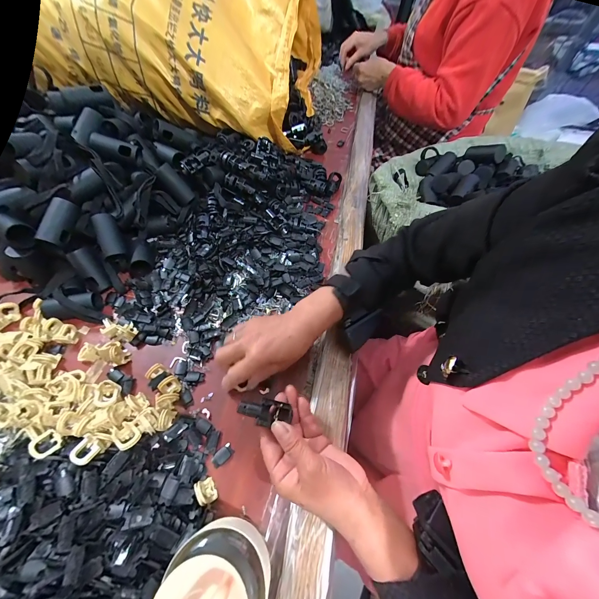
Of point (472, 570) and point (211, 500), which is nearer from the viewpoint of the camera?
point (472, 570)

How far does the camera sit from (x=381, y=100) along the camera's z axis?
0.827 meters

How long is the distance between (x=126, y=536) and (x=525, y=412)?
333mm

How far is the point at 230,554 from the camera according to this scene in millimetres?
206

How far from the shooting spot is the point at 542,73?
99.7 centimetres

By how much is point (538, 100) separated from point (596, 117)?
41.0 cm

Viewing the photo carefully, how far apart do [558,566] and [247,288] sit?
36.3 centimetres

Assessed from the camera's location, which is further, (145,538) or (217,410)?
(217,410)

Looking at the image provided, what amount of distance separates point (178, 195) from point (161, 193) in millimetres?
27

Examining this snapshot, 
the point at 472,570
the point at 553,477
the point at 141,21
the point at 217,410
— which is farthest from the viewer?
the point at 141,21

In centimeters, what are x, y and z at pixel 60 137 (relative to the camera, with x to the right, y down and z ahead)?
(-32.9, -22.2, 36.2)

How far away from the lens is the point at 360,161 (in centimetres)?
55.8

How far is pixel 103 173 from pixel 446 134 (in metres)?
0.770

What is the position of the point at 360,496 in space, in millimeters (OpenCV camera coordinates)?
(53, 171, 229)

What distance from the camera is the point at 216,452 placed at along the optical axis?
0.296 metres

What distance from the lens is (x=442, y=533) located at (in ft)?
0.723

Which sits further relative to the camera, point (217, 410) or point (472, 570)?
point (217, 410)

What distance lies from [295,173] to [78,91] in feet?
1.143

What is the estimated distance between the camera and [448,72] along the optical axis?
54.9 cm

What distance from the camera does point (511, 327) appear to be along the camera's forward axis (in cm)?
18.3

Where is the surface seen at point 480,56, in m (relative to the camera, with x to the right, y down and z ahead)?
(0.384, -0.514, 0.559)

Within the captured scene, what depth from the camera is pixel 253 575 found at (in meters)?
0.202

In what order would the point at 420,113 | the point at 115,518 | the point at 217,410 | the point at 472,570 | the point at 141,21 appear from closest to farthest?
the point at 472,570, the point at 115,518, the point at 217,410, the point at 141,21, the point at 420,113
